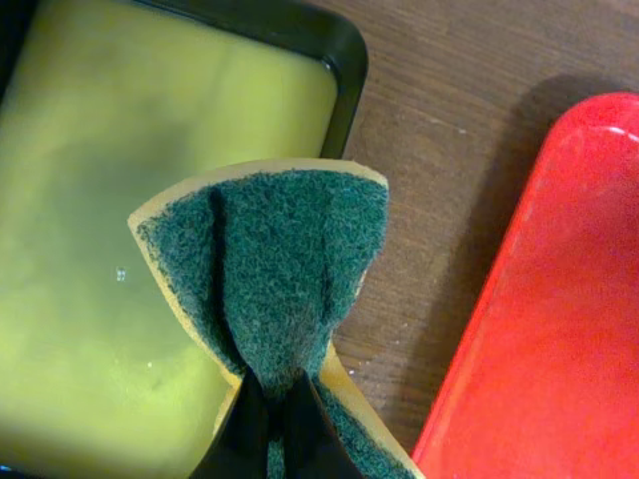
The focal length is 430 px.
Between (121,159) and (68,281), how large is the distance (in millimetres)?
72

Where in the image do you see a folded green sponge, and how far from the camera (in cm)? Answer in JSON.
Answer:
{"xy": [266, 266], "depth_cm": 10.1}

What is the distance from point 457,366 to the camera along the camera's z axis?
247 mm

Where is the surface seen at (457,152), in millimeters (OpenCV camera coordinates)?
(79, -51, 259)

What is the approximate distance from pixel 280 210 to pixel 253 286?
1.9 cm

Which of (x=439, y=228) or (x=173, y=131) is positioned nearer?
(x=173, y=131)

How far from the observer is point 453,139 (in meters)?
0.26

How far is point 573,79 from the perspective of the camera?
0.27 metres

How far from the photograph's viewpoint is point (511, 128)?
0.867ft

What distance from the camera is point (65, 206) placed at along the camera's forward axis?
0.722 feet

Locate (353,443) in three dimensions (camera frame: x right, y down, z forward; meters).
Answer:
(0.008, 0.047, 0.100)

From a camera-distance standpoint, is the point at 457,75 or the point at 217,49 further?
the point at 457,75

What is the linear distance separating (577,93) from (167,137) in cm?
24.3

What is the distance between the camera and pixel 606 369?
0.26m

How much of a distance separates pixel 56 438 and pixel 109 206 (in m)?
0.12

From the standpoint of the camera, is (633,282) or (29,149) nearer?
(29,149)

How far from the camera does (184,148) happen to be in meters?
0.23

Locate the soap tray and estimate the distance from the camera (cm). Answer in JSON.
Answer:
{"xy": [93, 200], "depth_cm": 22.3}

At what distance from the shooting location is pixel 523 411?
0.25m
